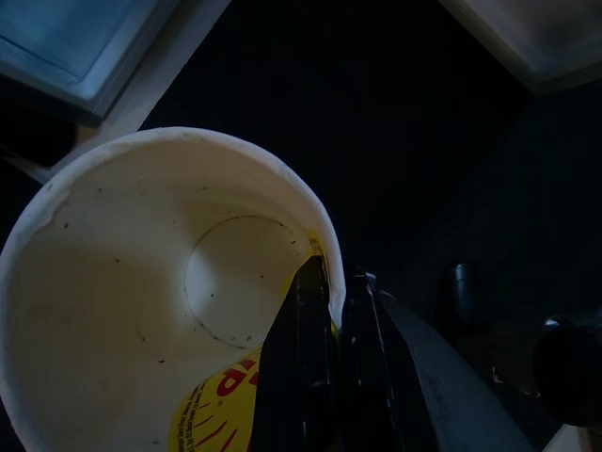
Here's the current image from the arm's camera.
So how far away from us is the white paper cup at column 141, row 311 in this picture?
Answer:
about 13.2 centimeters
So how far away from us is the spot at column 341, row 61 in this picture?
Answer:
about 61.4 centimeters
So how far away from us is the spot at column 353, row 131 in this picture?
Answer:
about 62.0 centimeters
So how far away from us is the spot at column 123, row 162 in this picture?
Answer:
about 7.9 centimeters
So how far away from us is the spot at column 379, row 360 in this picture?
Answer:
about 6.7 centimeters
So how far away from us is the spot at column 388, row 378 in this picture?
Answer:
about 6.5 centimeters
